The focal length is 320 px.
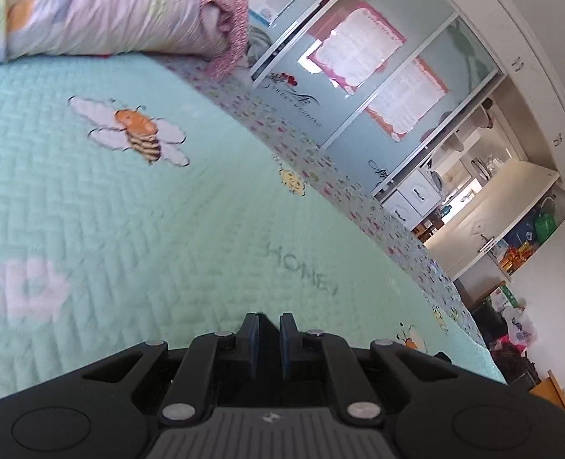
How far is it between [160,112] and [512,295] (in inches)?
101.55

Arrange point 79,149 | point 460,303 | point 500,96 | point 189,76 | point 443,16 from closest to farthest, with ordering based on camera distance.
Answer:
1. point 79,149
2. point 189,76
3. point 460,303
4. point 443,16
5. point 500,96

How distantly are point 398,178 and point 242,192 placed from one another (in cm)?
217.0

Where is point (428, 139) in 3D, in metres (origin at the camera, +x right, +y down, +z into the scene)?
(1.148, -0.712, 2.202)

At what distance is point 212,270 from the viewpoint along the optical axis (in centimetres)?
28.8

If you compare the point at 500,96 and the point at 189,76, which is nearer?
the point at 189,76

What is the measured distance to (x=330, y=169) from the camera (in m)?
1.18

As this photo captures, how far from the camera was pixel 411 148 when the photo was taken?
88.59 inches

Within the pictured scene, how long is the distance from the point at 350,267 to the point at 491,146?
341.2 centimetres

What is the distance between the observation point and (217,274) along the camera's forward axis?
0.949 ft

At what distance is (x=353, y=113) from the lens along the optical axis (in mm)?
2157

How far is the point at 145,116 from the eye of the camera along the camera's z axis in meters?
0.41

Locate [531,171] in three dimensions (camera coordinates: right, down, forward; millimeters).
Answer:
(2567, -627, 2430)

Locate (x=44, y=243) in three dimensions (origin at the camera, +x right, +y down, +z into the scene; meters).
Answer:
(-0.164, 0.008, 0.171)

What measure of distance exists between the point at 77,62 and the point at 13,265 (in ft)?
1.36

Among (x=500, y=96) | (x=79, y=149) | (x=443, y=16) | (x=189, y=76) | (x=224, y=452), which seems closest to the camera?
(x=224, y=452)

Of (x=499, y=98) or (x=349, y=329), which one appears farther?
(x=499, y=98)

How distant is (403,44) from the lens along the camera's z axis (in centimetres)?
187.9

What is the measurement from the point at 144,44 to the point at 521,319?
2.67 meters

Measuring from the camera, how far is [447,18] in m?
1.73

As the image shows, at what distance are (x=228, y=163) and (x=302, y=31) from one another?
6.307 feet

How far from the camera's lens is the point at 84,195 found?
229 millimetres
